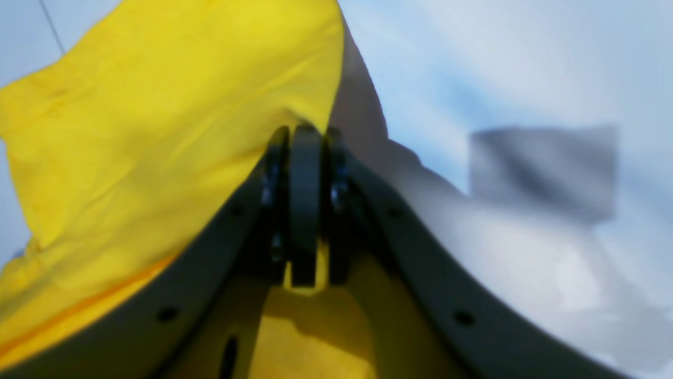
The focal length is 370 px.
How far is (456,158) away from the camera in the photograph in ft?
0.438

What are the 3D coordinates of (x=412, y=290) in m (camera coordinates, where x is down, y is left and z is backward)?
(0.017, -0.013, -0.063)

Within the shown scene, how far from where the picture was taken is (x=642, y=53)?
114 millimetres

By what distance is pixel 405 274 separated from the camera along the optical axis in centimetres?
6.6

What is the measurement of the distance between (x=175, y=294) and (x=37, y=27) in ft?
0.670

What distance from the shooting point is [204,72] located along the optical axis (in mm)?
145

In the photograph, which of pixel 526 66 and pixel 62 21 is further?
pixel 62 21

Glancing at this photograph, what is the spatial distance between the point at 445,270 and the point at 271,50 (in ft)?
0.349

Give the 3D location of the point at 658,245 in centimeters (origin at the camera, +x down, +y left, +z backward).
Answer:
(1.8, -10.2, -12.1)

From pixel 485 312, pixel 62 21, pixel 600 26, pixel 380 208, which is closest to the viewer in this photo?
pixel 485 312

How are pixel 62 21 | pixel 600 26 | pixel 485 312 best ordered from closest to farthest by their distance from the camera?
1. pixel 485 312
2. pixel 600 26
3. pixel 62 21

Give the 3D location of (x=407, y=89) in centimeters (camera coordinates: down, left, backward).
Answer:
(-3.6, -2.6, -13.5)

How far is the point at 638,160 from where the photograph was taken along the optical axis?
4.66 inches

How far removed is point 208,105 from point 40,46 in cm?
11.6

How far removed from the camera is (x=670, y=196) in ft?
0.386

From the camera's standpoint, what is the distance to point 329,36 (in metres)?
0.134

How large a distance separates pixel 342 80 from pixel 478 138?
5.3 cm

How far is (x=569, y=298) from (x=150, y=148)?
0.171 metres

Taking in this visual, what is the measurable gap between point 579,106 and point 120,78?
0.578ft

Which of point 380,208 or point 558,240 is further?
point 558,240

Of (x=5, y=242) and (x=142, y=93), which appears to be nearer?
(x=142, y=93)

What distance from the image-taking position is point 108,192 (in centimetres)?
15.9

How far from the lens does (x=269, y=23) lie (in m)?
0.136
